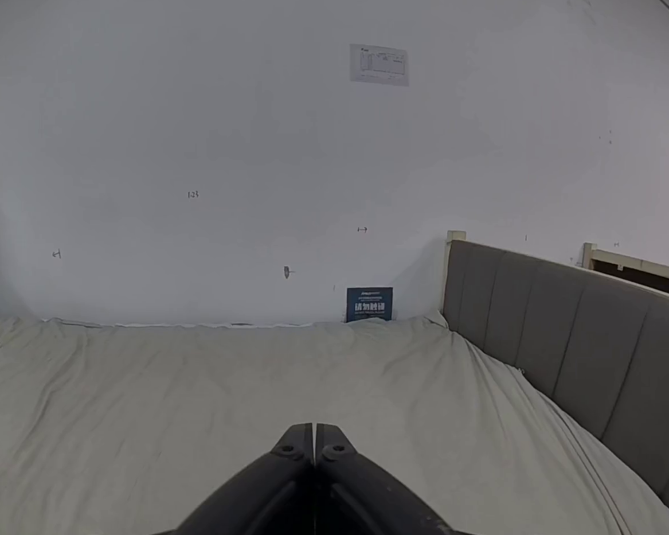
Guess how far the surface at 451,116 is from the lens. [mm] 1152
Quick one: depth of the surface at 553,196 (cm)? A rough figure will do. 126
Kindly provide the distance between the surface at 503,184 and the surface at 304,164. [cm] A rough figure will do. 81
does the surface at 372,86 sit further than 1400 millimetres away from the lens no
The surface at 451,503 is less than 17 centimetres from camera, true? no
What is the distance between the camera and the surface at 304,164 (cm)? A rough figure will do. 112
